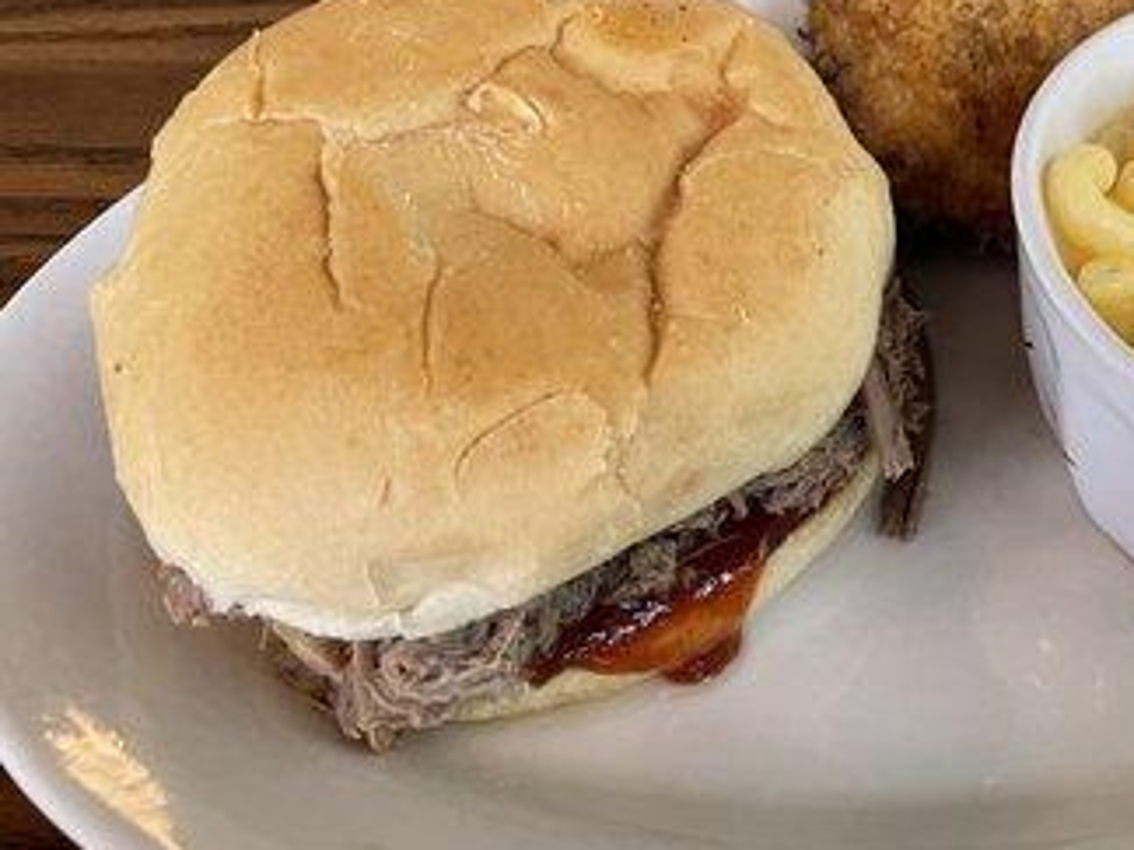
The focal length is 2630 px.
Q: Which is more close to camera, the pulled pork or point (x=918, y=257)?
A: The pulled pork.
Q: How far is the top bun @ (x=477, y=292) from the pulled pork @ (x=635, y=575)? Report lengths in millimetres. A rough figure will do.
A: About 44 mm.
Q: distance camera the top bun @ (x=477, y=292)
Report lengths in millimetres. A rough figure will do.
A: About 329 mm.
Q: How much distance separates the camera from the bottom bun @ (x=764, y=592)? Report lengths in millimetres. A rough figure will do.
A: About 359 mm.
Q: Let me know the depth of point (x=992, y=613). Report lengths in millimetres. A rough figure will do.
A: About 367 mm.
